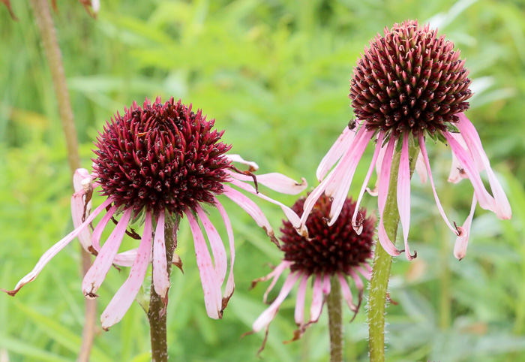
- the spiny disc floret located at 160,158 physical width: 3.5 cm
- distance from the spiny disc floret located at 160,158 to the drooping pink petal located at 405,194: 6.2 cm
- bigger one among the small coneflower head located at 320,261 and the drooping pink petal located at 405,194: the small coneflower head
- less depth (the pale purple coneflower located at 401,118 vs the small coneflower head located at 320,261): the pale purple coneflower
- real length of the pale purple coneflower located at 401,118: 5.9 cm
